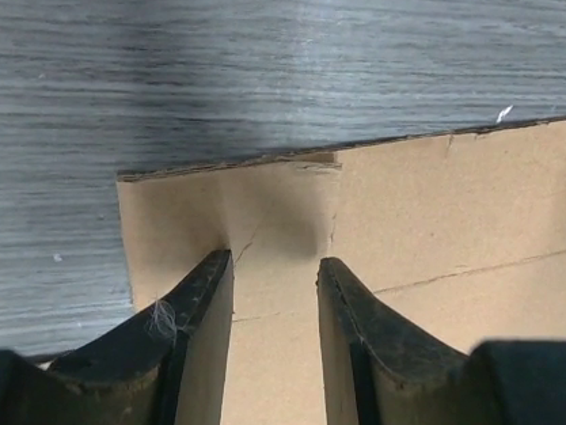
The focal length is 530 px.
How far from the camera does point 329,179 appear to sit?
0.15 metres

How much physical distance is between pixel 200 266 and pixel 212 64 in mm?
48

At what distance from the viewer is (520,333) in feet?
0.77

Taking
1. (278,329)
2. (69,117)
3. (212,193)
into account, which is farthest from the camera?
(278,329)

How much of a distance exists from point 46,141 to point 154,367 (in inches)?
2.73

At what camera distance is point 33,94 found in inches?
4.34

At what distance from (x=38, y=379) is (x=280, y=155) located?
0.11 m

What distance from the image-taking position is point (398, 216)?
0.17 metres

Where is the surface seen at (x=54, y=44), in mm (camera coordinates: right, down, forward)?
(-46, -34, 106)

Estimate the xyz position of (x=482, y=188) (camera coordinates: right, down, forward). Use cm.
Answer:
(6.4, -0.8, 17.2)

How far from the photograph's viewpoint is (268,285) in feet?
0.55

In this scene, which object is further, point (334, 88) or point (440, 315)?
point (440, 315)

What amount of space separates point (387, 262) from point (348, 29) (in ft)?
0.27

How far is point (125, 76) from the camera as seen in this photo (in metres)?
0.11

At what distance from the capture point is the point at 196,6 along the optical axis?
110 mm

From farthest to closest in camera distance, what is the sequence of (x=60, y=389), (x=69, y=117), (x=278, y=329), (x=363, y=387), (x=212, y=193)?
1. (x=278, y=329)
2. (x=212, y=193)
3. (x=69, y=117)
4. (x=363, y=387)
5. (x=60, y=389)

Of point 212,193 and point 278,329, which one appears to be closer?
point 212,193

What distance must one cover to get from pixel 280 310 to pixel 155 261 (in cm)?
4.8

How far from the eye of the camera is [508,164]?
169 millimetres

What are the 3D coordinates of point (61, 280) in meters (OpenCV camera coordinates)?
(-0.059, 0.018, 0.142)

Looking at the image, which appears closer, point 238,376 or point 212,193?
point 212,193

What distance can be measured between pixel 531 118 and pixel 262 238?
8.9 cm

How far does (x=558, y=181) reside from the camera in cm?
18.2
